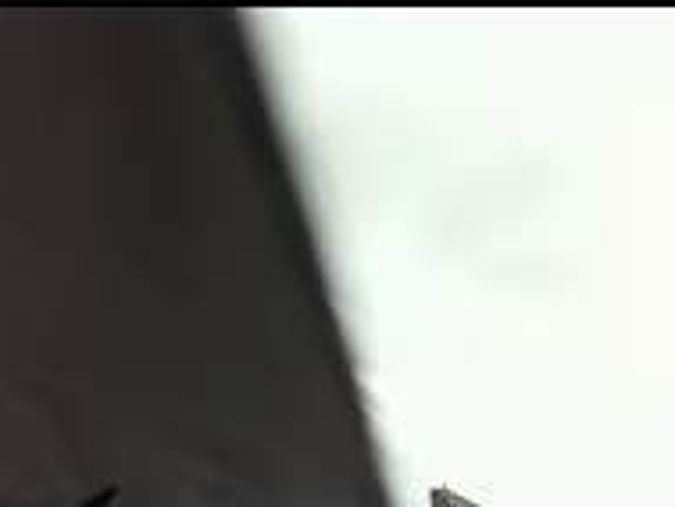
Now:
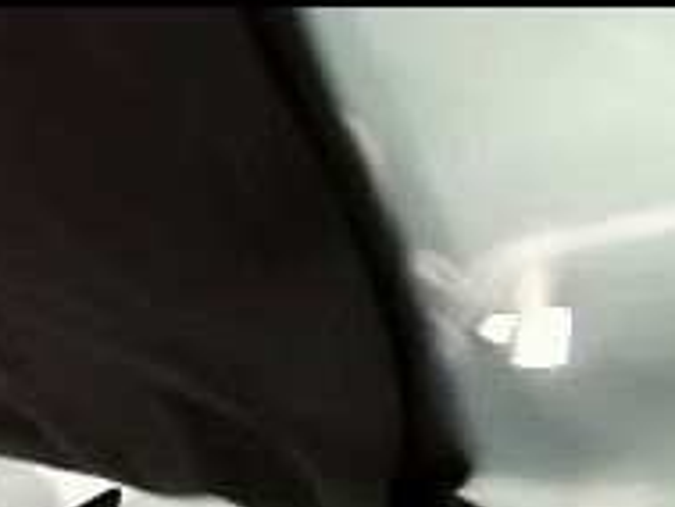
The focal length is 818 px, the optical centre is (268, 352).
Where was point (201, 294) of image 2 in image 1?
[251, 405]
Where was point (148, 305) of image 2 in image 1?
[211, 415]
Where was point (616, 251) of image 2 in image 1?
[496, 370]
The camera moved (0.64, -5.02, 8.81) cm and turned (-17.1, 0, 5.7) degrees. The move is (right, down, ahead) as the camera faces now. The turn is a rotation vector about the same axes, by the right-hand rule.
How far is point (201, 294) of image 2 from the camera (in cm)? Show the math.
Same point in image 1: (251, 405)
Lens distortion: small
Without the rotation = (251, 405) rotated by (17.1, 0, -5.7) degrees = (244, 159)
Disparity in y = 159 - 294 = -135 px
Pixels from centre = 159 - 352 = -193 px
Depth = (focal length * move down - pixels from centre * move ahead) / disparity = (818 * (-5.02) - (-193) * 8.81) / (-135) = (-4106.36 - (-1700.33)) / (-135) = -2406.03 / (-135) = 17.8 cm
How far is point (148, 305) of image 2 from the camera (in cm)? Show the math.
Same point in image 1: (211, 415)
Lens distortion: small
Without the rotation = (211, 415) rotated by (17.1, 0, -5.7) degrees = (204, 174)
Disparity in y = 174 - 305 = -131 px
Pixels from centre = 174 - 352 = -178 px
Depth = (focal length * move down - pixels from centre * move ahead) / disparity = (818 * (-5.02) - (-178) * 8.81) / (-131) = (-4106.36 - (-1568.18)) / (-131) = -2538.18 / (-131) = 19.4 cm
